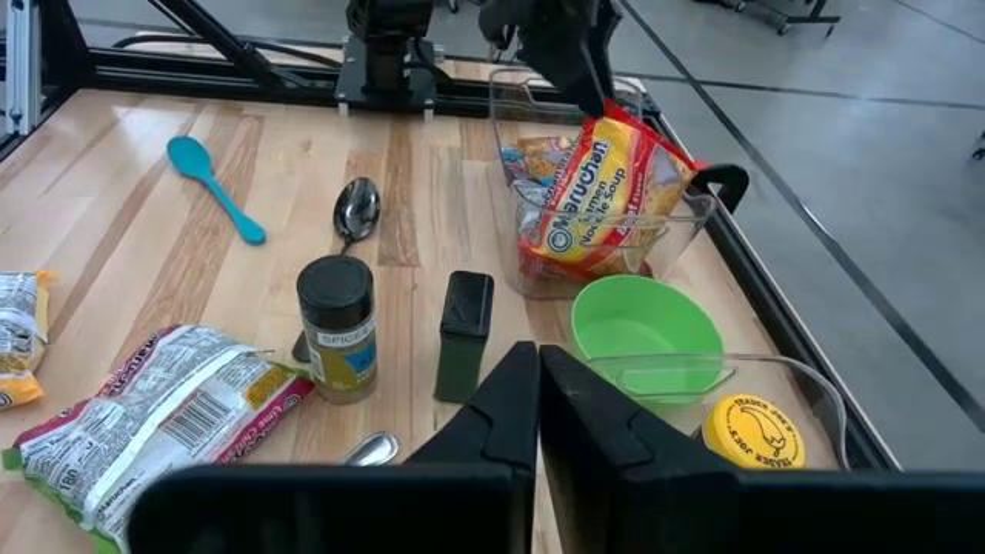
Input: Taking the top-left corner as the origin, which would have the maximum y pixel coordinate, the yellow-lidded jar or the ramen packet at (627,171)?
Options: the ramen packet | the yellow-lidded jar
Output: the yellow-lidded jar
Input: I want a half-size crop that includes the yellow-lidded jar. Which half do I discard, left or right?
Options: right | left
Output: left
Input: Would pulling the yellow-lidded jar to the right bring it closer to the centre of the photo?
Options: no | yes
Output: no
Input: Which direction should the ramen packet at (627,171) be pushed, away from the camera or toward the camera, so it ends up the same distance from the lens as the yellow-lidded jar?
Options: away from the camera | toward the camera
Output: toward the camera
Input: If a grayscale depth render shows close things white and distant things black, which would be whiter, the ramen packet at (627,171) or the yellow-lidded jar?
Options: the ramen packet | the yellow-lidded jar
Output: the yellow-lidded jar
